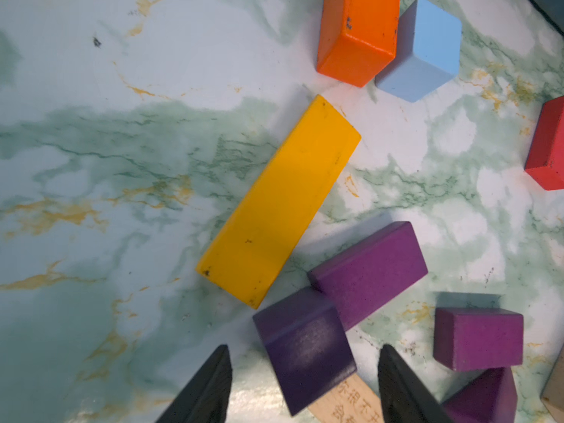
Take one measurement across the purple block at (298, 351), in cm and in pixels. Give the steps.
True size ≈ 3.1 cm
Edge pixels: (271, 362), (345, 333)
Size in pixels = √((345 - 271)² + (362 - 333)²) = 79 px
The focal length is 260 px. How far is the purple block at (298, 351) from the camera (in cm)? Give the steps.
Distance from the camera = focal length · true size / size in pixels = 260 · 3.1 / 79 = 10.2 cm
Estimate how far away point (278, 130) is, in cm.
12.8
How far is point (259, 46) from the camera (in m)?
0.127
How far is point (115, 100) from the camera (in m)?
0.105
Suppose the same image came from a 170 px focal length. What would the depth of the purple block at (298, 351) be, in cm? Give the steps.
Distance from the camera = focal length · true size / size in pixels = 170 · 3.1 / 79 = 6.7 cm
